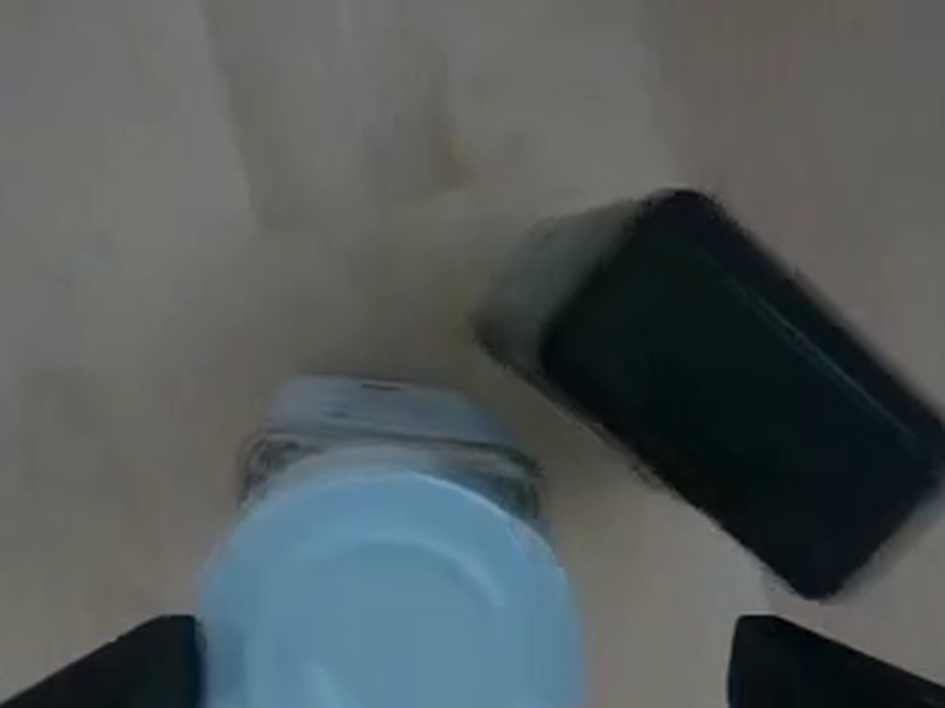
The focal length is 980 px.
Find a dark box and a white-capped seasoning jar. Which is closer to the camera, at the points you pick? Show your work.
Dark box: at (721, 388), depth ≈ 12.5 cm
White-capped seasoning jar: at (388, 640), depth ≈ 10.4 cm
Depths: 10.4 < 12.5
Closer: white-capped seasoning jar
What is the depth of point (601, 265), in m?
0.12
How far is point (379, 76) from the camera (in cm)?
19.5
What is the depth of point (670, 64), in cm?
19.5
